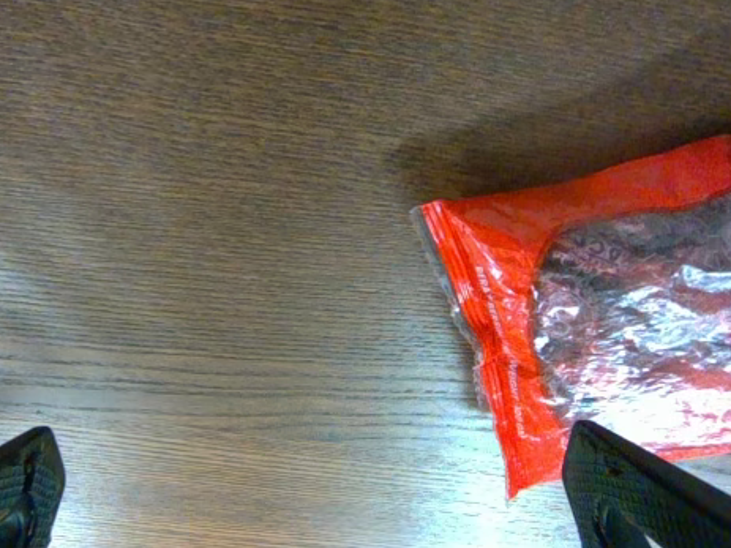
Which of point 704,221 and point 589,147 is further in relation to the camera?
point 589,147

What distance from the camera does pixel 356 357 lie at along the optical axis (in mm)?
184

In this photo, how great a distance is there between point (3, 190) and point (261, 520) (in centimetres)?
16.2

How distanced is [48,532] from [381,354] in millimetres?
117

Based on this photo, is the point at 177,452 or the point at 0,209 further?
the point at 177,452

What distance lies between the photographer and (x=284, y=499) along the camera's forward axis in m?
0.21

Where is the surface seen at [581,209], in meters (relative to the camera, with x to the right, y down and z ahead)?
(0.056, -0.017, 0.140)

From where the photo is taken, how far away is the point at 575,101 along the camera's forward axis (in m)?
0.15

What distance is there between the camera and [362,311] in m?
0.18

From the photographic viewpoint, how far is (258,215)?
15.8 cm

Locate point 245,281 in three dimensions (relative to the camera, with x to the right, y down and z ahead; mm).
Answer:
(-40, 3, 168)

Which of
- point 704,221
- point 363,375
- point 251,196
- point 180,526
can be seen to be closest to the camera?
point 704,221

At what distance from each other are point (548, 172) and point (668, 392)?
0.232 ft

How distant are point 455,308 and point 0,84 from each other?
0.506ft

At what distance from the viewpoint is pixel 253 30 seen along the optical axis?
136mm

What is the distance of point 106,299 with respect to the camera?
0.545 feet

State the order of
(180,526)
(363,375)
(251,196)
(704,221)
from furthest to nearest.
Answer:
(180,526), (363,375), (251,196), (704,221)

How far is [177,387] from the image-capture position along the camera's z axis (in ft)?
0.60

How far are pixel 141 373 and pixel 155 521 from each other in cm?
7.8

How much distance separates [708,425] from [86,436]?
0.21 meters

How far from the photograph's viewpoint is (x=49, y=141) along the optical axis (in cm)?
14.3

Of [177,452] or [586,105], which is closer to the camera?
[586,105]

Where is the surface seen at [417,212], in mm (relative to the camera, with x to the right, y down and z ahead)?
(16, -19, 162)
